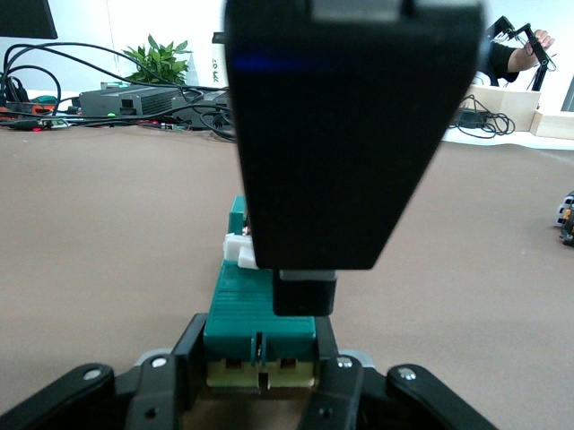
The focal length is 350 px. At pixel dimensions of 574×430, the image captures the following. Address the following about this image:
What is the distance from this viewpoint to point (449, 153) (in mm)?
548

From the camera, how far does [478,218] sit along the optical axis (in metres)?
0.315

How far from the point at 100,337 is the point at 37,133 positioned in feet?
1.795

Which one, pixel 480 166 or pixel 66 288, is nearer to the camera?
pixel 66 288

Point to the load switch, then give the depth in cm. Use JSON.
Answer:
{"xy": [260, 309], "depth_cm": 14.2}

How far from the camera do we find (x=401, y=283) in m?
0.215

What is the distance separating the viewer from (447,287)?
214 millimetres

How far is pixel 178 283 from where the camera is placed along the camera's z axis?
0.206 m

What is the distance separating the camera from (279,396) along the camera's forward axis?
13.9cm

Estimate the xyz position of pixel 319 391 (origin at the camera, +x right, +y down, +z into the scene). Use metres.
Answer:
(0.008, 0.047, 0.094)

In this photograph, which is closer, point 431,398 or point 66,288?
point 431,398

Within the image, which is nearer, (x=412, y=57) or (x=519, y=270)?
(x=412, y=57)

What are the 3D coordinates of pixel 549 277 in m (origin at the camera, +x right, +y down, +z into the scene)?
(0.173, 0.039, 0.229)

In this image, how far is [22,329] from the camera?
0.167m

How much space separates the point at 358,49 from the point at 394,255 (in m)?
0.212

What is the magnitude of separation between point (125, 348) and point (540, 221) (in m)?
0.346

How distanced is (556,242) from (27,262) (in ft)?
1.266

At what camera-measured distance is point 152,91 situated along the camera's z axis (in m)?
0.711
